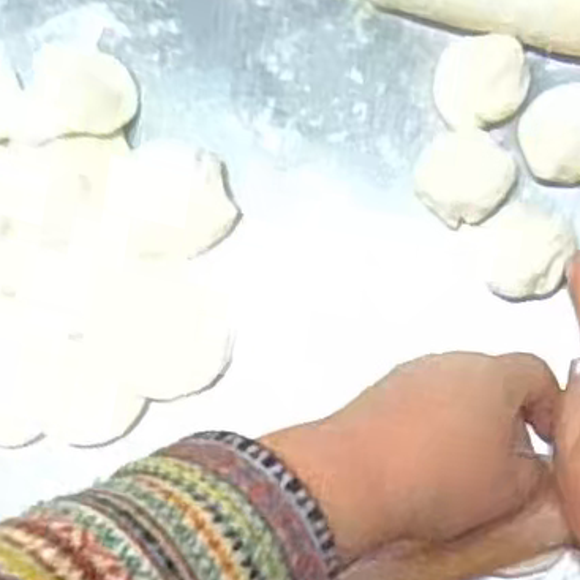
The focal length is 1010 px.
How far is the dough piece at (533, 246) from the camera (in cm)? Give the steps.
Endpoints: (523, 203), (523, 302)
True size: about 4.4 cm
Size in the image = 302 - 203 = 99 px
Depth = focal length * true size / size in the image = 1010 * 4.4 / 99 = 44.9 cm
